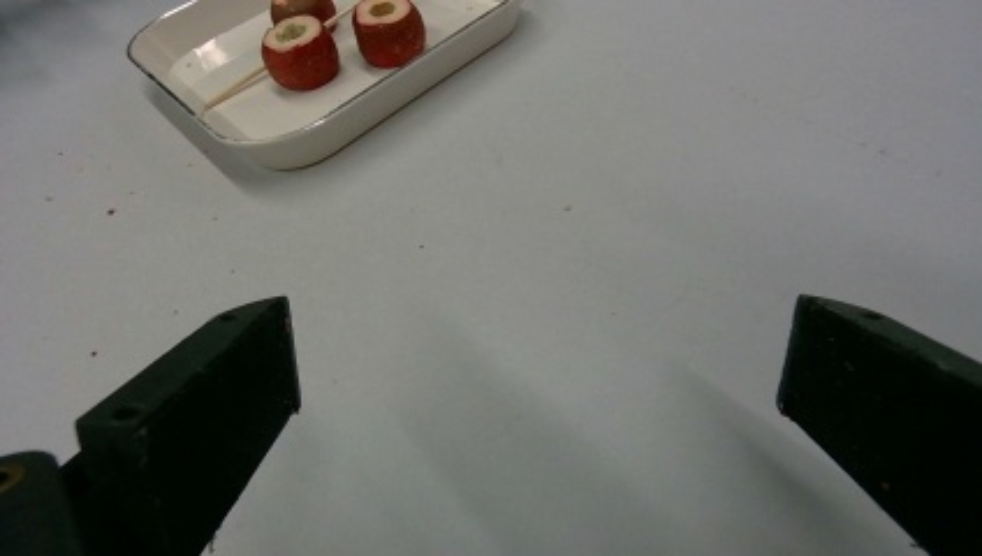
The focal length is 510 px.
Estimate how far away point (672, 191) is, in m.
0.154
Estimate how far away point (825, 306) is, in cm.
7.7
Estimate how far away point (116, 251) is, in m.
0.176
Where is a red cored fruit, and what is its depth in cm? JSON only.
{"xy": [390, 31], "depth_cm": 20.2}
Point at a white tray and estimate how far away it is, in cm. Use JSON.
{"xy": [193, 52], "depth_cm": 25.6}
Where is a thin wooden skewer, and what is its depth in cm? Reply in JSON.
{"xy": [246, 82], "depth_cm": 22.8}
